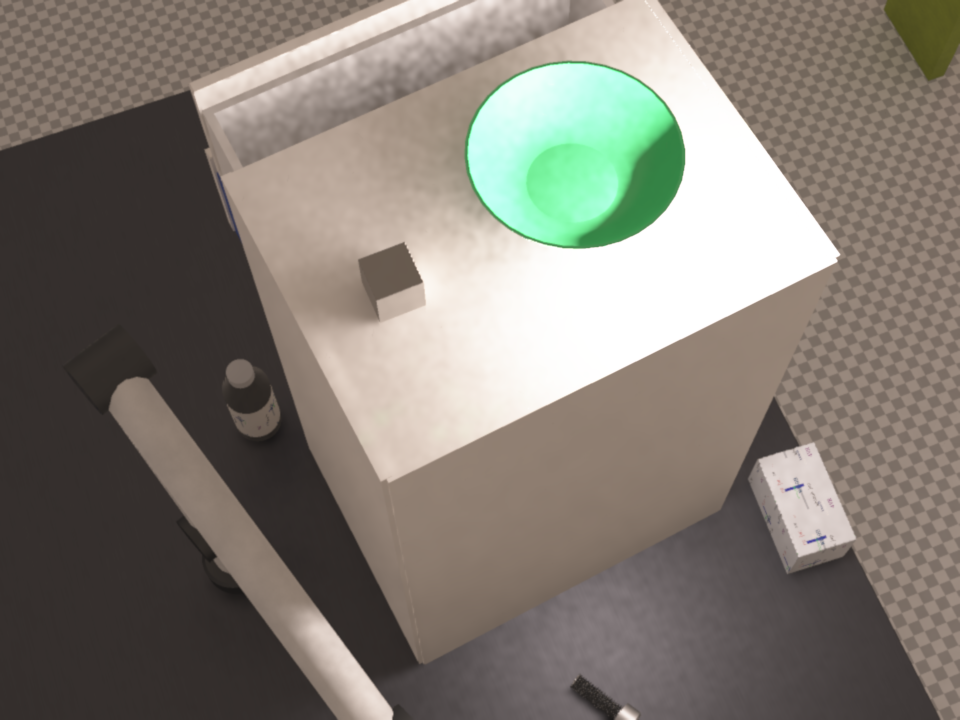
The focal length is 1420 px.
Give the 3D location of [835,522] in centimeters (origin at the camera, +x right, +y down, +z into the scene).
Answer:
(40.0, 18.3, 160.0)

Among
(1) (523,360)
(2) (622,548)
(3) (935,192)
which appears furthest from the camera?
(3) (935,192)

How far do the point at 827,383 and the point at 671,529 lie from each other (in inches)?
47.76

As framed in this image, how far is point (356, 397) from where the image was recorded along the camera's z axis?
1.07 metres

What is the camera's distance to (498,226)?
1.13 meters

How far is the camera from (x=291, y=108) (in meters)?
1.27

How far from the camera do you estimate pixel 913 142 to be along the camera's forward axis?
297.8 centimetres

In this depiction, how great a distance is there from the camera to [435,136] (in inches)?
45.78

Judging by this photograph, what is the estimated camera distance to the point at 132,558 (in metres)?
1.66

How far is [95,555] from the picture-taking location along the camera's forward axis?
1.66m

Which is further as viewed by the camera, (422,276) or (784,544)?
(784,544)

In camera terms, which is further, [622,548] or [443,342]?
[622,548]

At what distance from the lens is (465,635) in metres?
1.58

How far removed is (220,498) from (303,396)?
17.0cm

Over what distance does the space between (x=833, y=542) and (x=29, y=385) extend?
97.9 centimetres

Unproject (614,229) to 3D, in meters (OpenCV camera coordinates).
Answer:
(0.105, -0.102, 1.110)

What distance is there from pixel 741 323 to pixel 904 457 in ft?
5.53

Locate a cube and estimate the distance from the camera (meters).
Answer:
(392, 282), 1.065 meters

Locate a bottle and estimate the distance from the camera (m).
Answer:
(251,401), 1.620 m
